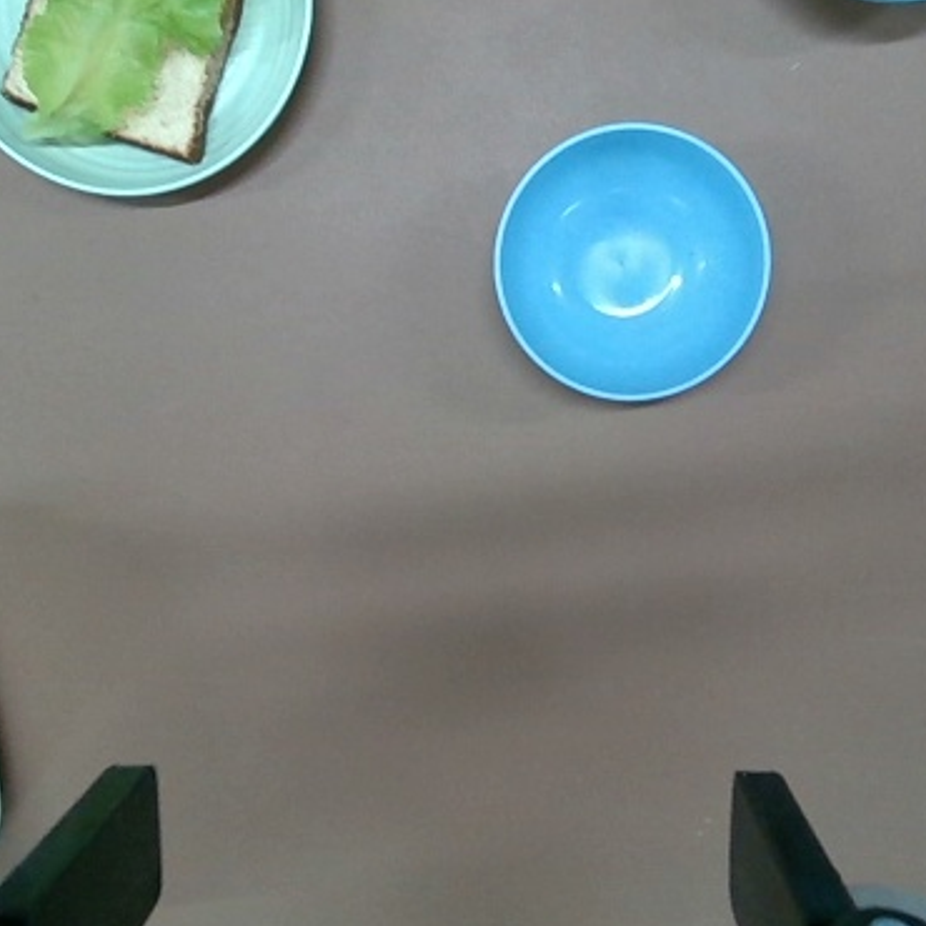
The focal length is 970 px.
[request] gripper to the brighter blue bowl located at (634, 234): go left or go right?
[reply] Right.
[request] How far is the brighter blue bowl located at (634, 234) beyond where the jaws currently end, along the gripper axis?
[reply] 0.357 meters.
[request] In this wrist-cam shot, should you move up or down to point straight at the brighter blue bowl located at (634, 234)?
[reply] Up.
